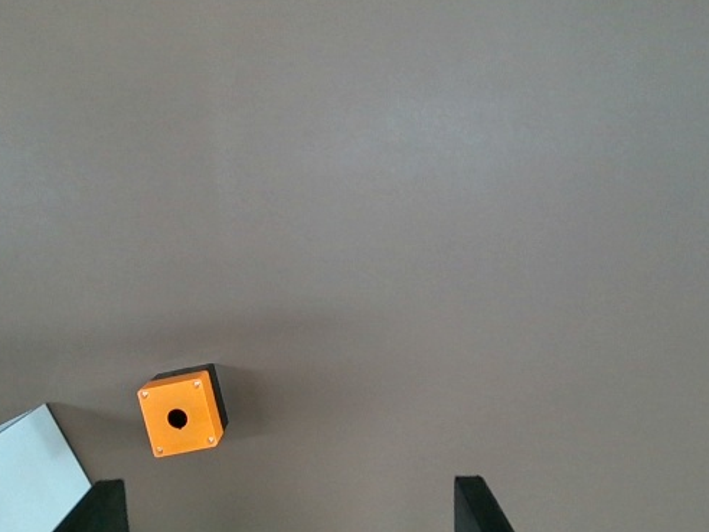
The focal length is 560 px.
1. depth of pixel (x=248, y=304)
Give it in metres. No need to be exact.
approx. 0.64 metres
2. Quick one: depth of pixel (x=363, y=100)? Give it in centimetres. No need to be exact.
approx. 61 centimetres
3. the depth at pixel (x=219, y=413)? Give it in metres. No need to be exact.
approx. 0.62 metres
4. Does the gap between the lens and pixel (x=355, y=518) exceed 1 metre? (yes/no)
no
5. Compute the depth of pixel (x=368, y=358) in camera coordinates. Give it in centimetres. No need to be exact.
approx. 64 centimetres
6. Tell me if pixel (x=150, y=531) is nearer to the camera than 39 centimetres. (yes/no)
no
